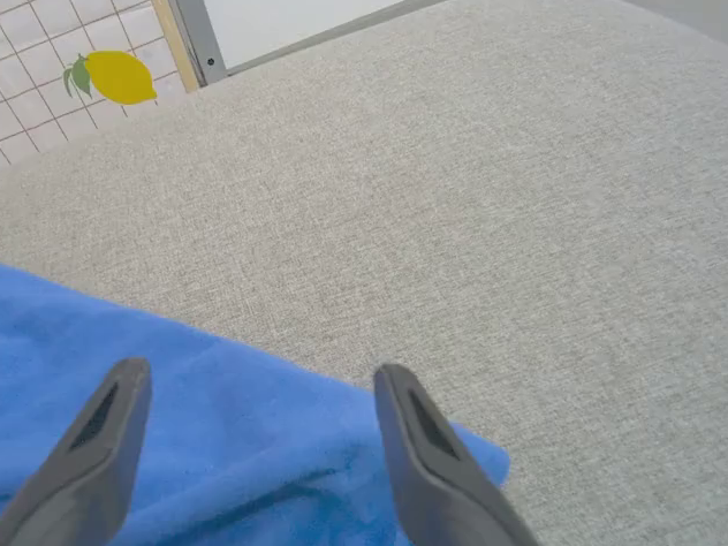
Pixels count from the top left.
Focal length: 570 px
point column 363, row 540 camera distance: 5.6 inches
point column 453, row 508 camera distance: 3.0 inches
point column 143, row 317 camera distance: 7.9 inches
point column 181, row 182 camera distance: 11.3 inches
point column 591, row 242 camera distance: 9.3 inches
